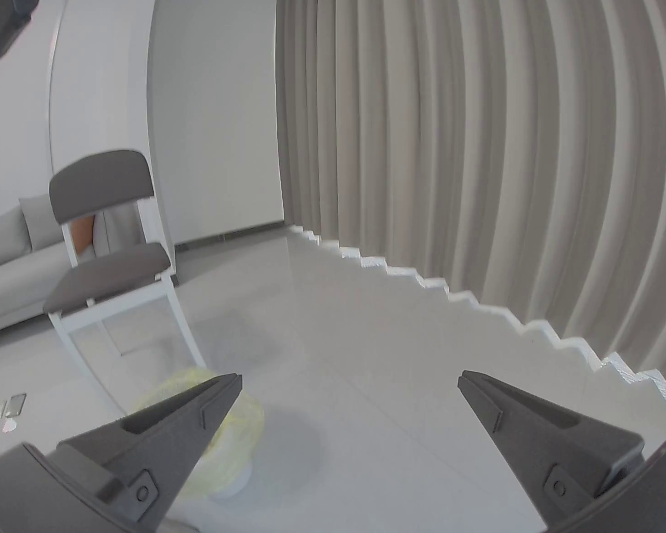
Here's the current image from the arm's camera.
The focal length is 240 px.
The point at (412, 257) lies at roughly 136cm from the camera.
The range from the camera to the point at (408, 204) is 125cm.
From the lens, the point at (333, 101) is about 147cm away.
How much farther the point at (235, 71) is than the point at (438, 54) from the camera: 93cm.
